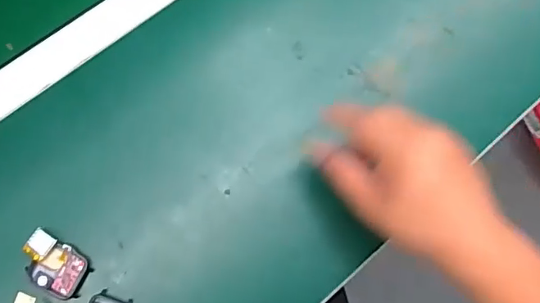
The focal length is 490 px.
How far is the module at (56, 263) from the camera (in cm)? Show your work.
Endpoints: (22, 246), (82, 282)
Real size ≈ 5.7 cm
Size in the image = √((82 - 22)² + (282 - 246)²) = 70 px
Depth = focal length × real size / size in the image = 490 × 5.7 / 70 = 39.9 cm
